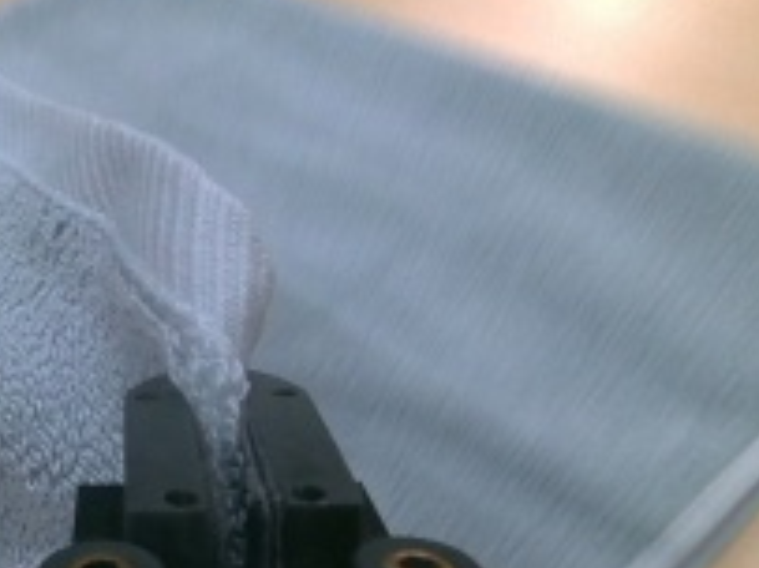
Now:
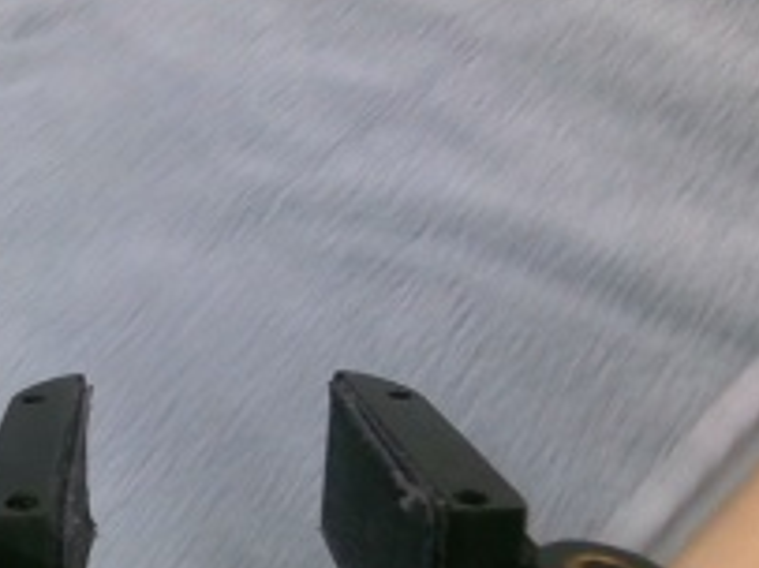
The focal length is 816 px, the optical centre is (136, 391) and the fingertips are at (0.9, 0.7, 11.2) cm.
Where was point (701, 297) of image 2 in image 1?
[600, 490]
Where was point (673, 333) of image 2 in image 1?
[575, 523]
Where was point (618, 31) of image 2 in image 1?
[549, 231]
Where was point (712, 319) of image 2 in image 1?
[608, 512]
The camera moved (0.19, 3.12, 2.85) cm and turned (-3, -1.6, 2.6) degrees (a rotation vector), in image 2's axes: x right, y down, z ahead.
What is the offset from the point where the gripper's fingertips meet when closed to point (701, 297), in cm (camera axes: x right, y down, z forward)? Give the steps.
Same point in image 1: (600, 490)
Lens distortion: small
With the camera's turn undone = (600, 490) rotated by (3, 1.6, -2.6) degrees = (632, 426)
Shift in y = 426 − 297 = 129 px
Pixels from centre = 426 − 391 = 35 px
Depth = (focal length × move down − pixels from centre × move ahead) ÷ shift = (816 × 3.12 − 35 × 2.85) ÷ 129 = (2545.92 − 99.75) ÷ 129 = 2446.17 ÷ 129 = 19.0 cm
Right of the camera = (x − centre x) × depth ÷ focal length = (701 − 136) × 19.0 ÷ 816 = 13.2 cm
Down from the camera = (y − centre y) × depth ÷ focal length = (297 − 391) × 19.0 ÷ 816 = -2.2 cm
Offset = (right, down, depth) − fingertips = (13.2, -2.2, 19.0) − (0.9, 0.7, 11.2) = (12.3, -2.9, 7.8) cm
If I closed now, would that point be between the fingertips? no
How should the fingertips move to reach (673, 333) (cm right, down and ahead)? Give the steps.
Same point in image 1: (575, 523)
Lens distortion: small
With the camera's turn undone = (575, 523) rotated by (3, 1.6, -2.6) degrees = (607, 461)
Shift in y = 461 − 333 = 128 px
Pixels from centre = 461 − 391 = 70 px
Depth = (focal length × move down − pixels from centre × move ahead) ÷ shift = (816 × 3.12 − 70 × 2.85) ÷ 128 = (2545.92 − 199.5) ÷ 128 = 2346.42 ÷ 128 = 18.3 cm
Right of the camera = (x − centre x) × depth ÷ focal length = (673 − 136) × 18.3 ÷ 816 = 12.0 cm
Down from the camera = (y − centre y) × depth ÷ focal length = (333 − 391) × 18.3 ÷ 816 = -1.3 cm
Offset = (right, down, depth) − fingertips = (12.0, -1.3, 18.3) − (0.9, 0.7, 11.2) = (11.1, -2.0, 7.1) cm
If I closed now, would that point be between the fingertips? no
